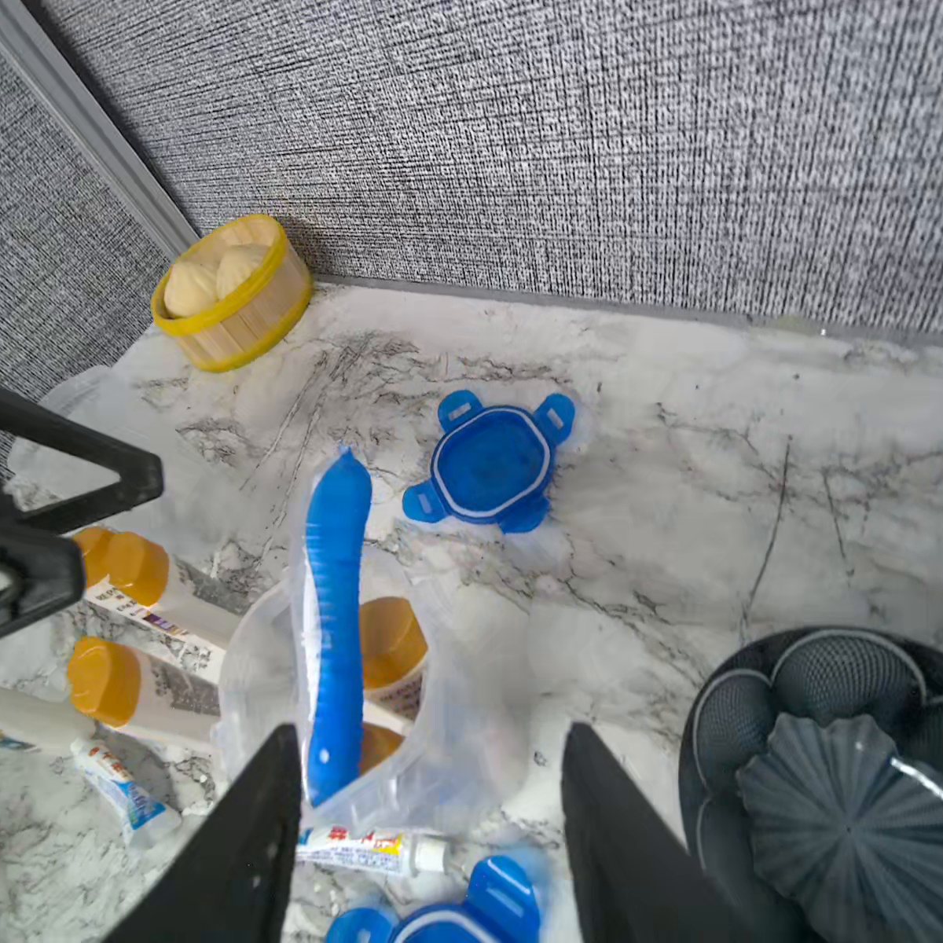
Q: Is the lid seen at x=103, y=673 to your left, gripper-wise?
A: Yep
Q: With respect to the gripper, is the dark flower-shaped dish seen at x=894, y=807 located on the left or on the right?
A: Right
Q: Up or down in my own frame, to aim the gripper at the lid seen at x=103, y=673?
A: Down
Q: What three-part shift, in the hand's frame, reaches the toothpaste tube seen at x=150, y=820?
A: 0.168 metres left / 0.229 metres down / 0.125 metres forward
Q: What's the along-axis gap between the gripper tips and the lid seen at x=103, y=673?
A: 0.106 metres
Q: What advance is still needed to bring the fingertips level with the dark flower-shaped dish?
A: 0.059 metres
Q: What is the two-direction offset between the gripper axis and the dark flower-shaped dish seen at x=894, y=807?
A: 0.170 metres right / 0.108 metres down
